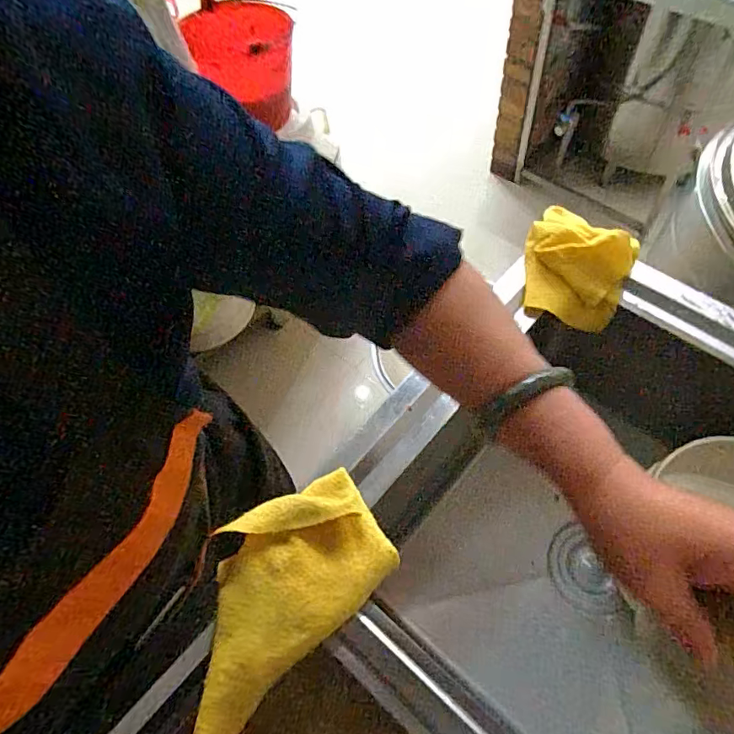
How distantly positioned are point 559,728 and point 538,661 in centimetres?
6.8

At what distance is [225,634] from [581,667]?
431 millimetres

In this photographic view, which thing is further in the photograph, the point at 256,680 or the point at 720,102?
the point at 720,102

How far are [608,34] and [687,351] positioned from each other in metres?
1.37

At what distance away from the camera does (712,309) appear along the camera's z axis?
0.57 meters

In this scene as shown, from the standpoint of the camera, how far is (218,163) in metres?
0.24

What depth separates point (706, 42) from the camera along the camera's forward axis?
1373mm

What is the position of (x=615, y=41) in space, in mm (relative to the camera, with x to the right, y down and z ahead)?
(783, -1026, 1453)

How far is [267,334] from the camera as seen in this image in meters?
1.50

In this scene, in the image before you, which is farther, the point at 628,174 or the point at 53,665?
the point at 628,174

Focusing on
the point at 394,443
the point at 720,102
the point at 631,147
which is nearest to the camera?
the point at 394,443

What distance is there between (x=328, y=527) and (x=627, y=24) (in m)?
1.70

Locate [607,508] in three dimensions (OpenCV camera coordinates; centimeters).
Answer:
(13.1, 7.8, 25.6)

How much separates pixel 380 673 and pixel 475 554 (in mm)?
265

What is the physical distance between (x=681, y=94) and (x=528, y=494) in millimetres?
1703

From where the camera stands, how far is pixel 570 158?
1.88 m

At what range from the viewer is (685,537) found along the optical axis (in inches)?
9.32

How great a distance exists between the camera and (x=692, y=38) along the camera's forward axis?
1.38 m

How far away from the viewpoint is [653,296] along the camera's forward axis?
0.59m

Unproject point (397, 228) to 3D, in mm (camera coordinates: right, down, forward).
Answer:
(19, -84, 295)

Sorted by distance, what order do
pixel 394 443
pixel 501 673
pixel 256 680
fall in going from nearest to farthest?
pixel 256 680, pixel 394 443, pixel 501 673

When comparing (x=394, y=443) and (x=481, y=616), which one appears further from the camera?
(x=481, y=616)

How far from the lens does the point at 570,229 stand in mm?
609
